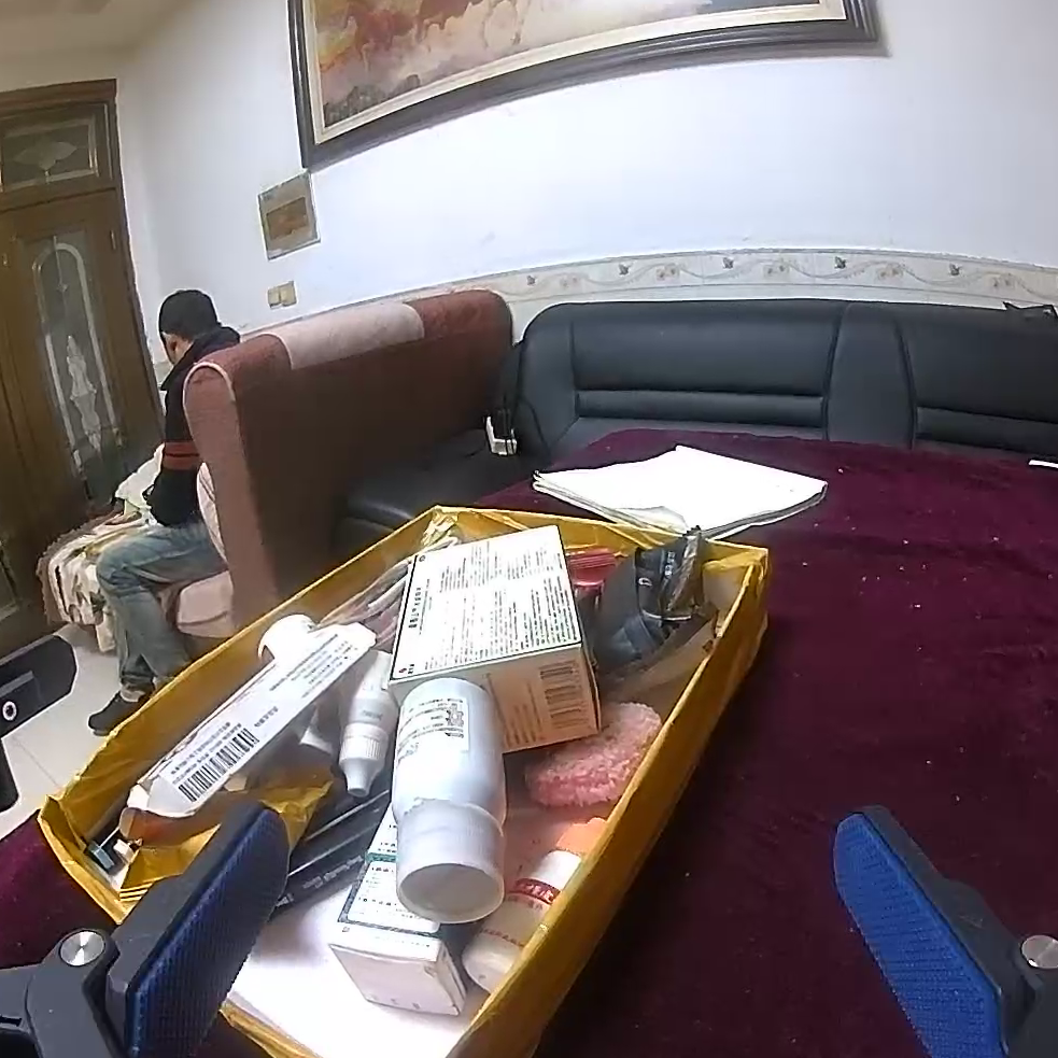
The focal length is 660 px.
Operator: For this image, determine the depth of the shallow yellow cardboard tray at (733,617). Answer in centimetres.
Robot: Roughly 29.2 centimetres.
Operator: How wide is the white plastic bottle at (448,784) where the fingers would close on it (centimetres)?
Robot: I'd estimate 3.2 centimetres.
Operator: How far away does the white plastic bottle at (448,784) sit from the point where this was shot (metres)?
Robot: Close to 0.180 metres.
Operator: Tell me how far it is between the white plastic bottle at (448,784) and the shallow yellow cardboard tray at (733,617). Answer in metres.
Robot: They're about 0.163 metres apart.
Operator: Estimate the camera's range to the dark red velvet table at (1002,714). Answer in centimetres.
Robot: Approximately 26.2 centimetres.
